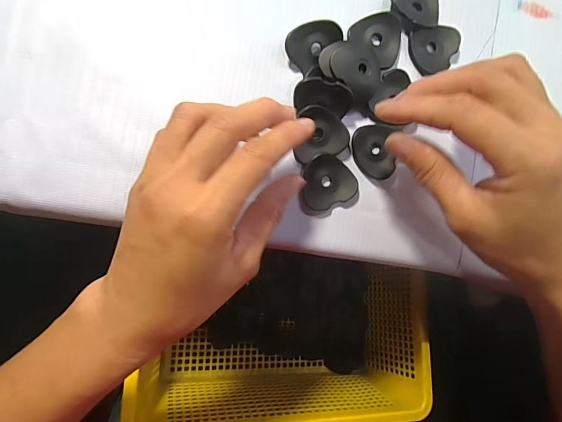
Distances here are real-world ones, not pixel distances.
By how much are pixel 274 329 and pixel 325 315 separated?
0.067m

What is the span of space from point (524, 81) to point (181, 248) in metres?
0.175

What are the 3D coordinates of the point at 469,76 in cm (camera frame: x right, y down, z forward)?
(8.8, -6.3, 17.1)

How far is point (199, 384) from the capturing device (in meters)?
0.398

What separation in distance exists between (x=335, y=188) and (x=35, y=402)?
0.646 ft

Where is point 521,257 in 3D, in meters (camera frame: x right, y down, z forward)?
(0.114, 0.022, 0.173)

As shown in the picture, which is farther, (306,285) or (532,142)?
(306,285)

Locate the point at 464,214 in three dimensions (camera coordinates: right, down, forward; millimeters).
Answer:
(89, 2, 177)

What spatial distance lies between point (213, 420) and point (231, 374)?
0.293 ft

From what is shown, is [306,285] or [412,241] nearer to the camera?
[412,241]

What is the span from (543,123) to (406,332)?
0.312 meters

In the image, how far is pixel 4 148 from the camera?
0.206m

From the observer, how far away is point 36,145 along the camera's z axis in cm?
20.9

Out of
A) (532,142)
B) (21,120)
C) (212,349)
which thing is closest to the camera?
(532,142)

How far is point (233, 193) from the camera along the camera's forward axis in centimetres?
15.8

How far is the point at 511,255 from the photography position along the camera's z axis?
0.174m

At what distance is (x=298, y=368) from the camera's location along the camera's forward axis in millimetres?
448

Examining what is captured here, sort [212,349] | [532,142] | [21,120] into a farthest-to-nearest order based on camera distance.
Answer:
[212,349]
[21,120]
[532,142]

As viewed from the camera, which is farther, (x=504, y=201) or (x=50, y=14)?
(x=50, y=14)

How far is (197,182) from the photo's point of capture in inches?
6.32

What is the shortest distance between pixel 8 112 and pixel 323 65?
183 mm

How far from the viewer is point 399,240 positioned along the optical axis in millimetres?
242

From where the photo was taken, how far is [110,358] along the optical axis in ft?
0.573
